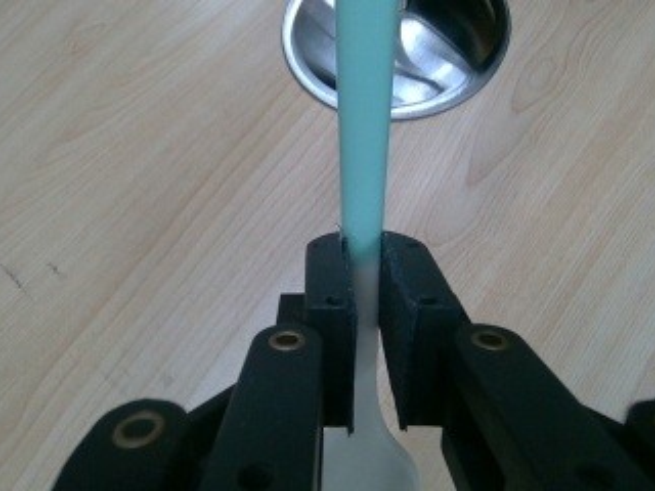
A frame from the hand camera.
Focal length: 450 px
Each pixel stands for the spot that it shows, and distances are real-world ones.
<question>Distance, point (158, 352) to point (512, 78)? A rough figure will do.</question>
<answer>26cm</answer>
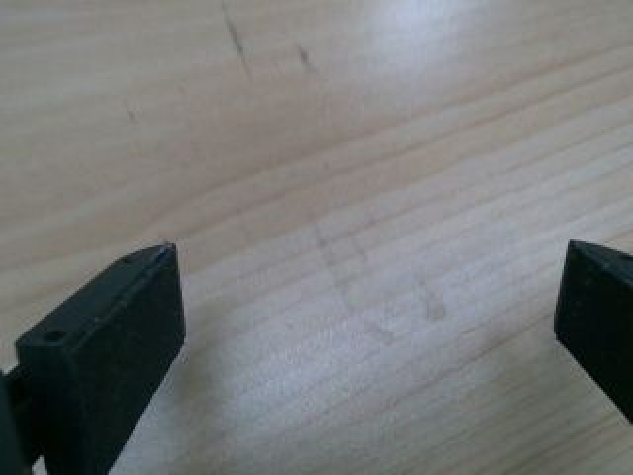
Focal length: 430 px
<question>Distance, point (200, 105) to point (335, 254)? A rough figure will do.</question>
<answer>8cm</answer>
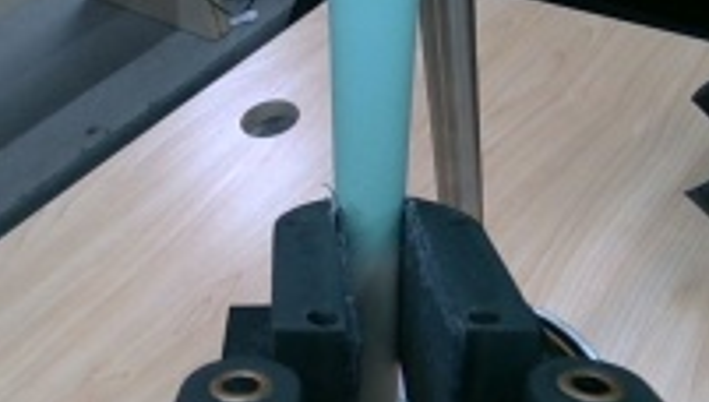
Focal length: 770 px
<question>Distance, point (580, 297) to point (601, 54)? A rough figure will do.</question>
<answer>25cm</answer>
